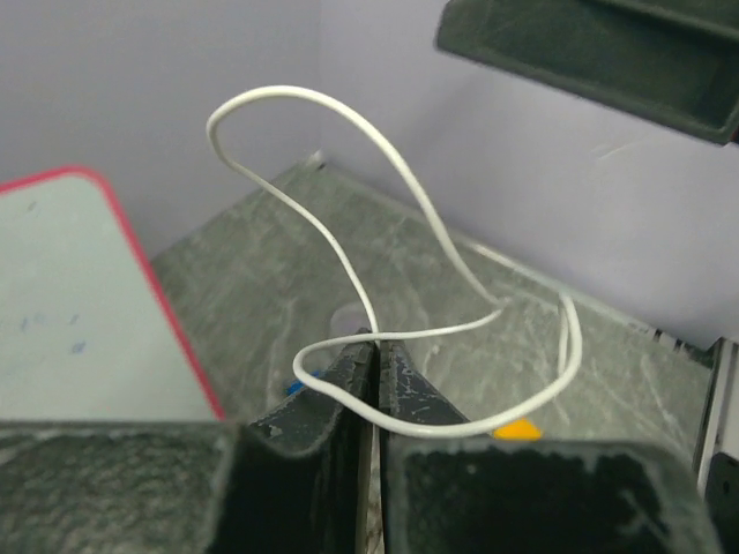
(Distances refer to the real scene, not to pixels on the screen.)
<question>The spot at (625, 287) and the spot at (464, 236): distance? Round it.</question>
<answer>25 cm</answer>
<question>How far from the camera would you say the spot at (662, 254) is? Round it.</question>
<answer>65 cm</answer>
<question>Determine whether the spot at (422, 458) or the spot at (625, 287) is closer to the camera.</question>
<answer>the spot at (422, 458)</answer>
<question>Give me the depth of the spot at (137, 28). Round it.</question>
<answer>54 cm</answer>
